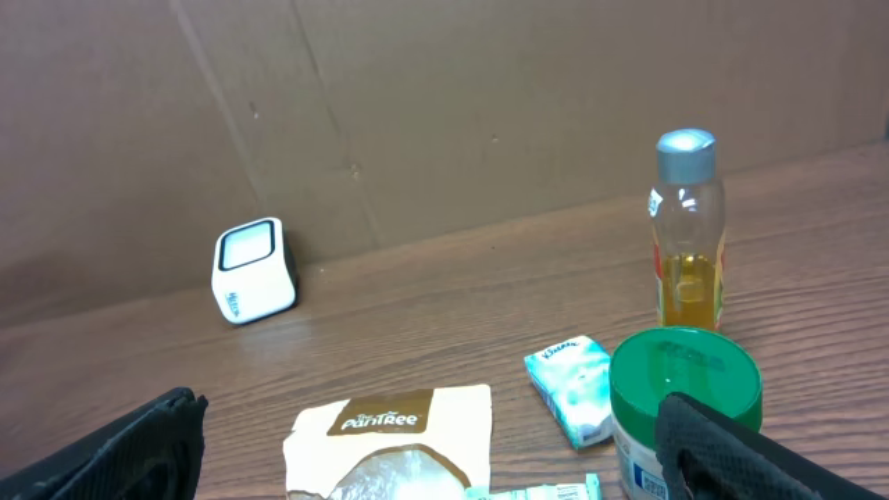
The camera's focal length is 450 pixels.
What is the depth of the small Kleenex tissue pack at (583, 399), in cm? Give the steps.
Actual size ≈ 7.5 cm
Edge pixels: (559, 344), (601, 441)
Size in the image = √((601 - 559)² + (441 - 344)²) = 106 px
Distance from the camera = focal length · actual size / size in the image = 450 · 7.5 / 106 = 31.8 cm
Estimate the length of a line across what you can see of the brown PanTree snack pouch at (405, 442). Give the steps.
Actual size ≈ 14.8 cm
Edge pixels: (285, 442), (489, 442)
Size in the image = 489 - 285 = 204 px
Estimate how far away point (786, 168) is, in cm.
55.0
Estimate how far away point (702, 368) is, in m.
0.210
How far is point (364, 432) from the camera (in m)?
0.302
